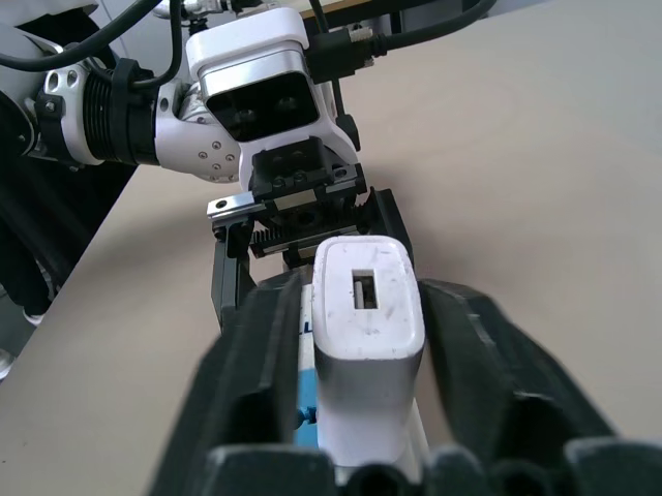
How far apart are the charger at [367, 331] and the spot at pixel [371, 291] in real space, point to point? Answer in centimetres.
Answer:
1.4
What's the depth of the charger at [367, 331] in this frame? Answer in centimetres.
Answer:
8.5
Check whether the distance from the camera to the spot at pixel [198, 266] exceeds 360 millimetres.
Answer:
no
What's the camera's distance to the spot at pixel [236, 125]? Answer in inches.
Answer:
6.7
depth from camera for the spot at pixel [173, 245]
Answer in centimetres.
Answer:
29.9
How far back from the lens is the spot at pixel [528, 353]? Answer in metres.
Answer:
0.067
